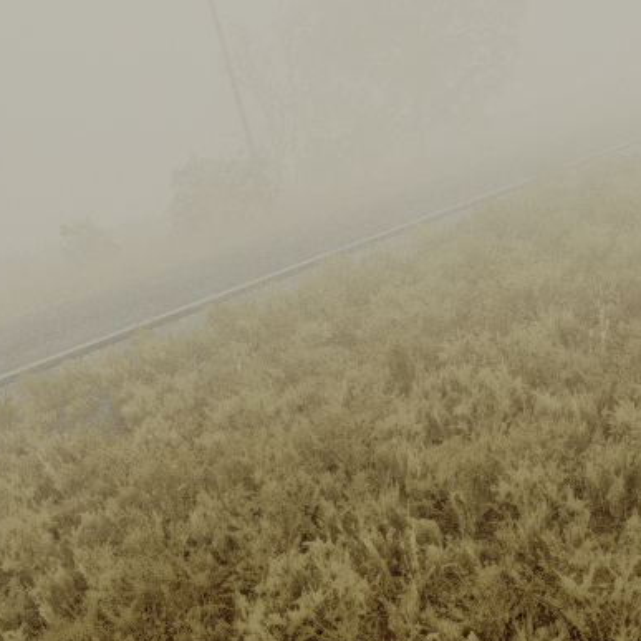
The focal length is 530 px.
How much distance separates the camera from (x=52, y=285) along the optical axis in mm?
18677

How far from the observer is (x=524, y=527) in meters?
3.09

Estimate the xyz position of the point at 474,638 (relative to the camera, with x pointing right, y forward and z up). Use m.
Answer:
(0.73, 2.42, -1.52)

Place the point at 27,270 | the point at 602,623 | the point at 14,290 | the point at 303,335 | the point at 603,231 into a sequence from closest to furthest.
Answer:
the point at 602,623 < the point at 303,335 < the point at 603,231 < the point at 14,290 < the point at 27,270

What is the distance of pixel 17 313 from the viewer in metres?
17.2

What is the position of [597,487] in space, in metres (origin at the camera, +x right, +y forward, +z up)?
(1.72, 3.38, -1.07)

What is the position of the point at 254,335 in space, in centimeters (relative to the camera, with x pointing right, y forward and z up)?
(-102, 797, -26)

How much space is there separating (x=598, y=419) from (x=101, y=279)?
1845 cm

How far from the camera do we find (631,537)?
8.99 ft

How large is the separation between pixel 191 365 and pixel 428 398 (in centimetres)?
393

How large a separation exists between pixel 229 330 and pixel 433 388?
13.3 feet

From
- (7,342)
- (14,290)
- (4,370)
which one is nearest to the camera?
(4,370)

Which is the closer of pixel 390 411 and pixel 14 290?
pixel 390 411

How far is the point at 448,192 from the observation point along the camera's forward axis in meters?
17.2

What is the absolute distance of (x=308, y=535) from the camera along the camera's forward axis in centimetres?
357

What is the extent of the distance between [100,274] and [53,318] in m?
7.01

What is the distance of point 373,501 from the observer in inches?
132

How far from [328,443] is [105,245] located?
24044 mm

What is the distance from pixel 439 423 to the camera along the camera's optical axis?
4462 millimetres

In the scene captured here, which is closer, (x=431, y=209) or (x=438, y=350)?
(x=438, y=350)

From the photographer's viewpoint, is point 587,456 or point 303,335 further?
point 303,335

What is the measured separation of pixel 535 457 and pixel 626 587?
1245 mm
